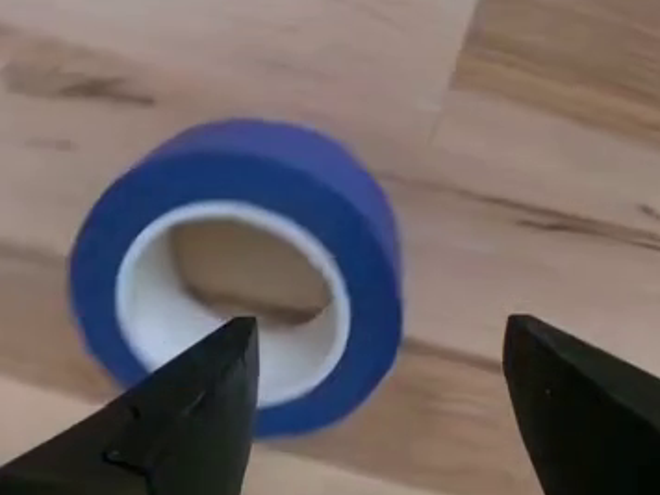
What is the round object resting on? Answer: A wooden surface
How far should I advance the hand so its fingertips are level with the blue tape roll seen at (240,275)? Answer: 0.032 meters
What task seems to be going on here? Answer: The gripper seems to be reaching for a roll of tape, perhaps to pick it up.
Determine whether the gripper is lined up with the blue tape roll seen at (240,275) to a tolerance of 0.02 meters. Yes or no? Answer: no
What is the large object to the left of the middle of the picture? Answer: It is a roll of blue tape with a white core.
